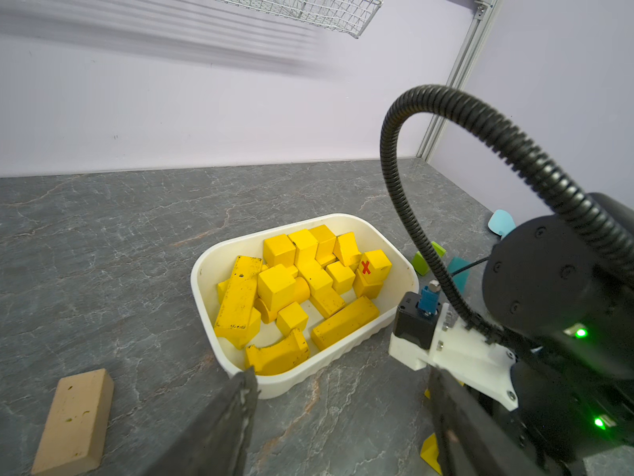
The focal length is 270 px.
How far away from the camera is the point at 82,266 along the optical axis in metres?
0.337

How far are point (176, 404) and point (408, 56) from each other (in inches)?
30.58

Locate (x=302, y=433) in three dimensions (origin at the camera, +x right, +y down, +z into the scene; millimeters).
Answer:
(-12, 169, 251)

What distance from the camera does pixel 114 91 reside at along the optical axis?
443 mm

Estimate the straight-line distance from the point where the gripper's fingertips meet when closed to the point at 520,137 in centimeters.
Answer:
9.6

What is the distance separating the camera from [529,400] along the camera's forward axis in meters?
0.144

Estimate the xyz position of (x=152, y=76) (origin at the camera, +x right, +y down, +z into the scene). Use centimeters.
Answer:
(-26.6, -24.7, 45.3)

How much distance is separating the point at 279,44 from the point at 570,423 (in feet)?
2.011

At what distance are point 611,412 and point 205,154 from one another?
613 millimetres

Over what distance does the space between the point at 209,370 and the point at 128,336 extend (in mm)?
90

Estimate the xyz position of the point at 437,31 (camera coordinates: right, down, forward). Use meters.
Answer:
(0.303, -0.485, 0.641)

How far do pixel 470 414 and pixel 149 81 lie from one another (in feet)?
1.877

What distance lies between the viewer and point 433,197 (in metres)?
0.646

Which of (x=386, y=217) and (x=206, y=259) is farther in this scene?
(x=386, y=217)

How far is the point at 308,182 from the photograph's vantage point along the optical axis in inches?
22.75

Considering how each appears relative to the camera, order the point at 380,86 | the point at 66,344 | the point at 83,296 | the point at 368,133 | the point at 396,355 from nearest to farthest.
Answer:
the point at 396,355 < the point at 66,344 < the point at 83,296 < the point at 380,86 < the point at 368,133

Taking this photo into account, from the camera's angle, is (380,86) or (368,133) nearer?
(380,86)

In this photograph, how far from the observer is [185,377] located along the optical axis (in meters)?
0.270

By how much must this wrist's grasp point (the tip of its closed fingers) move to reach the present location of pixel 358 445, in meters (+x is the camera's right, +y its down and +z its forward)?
(0.032, 0.133, 0.155)

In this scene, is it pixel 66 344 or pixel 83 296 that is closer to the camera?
pixel 66 344

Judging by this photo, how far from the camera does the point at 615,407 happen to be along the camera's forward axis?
0.375ft

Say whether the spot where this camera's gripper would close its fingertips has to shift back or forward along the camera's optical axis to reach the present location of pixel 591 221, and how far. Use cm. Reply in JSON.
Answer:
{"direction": "back", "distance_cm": 2.2}

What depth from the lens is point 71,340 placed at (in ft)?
0.910

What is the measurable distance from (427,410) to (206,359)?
0.238 m

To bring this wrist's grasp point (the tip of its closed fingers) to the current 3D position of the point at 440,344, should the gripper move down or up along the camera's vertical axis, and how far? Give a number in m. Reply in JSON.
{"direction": "down", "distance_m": 0.022}

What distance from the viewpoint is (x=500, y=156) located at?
7.9 centimetres

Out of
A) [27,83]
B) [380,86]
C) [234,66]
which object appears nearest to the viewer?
[27,83]
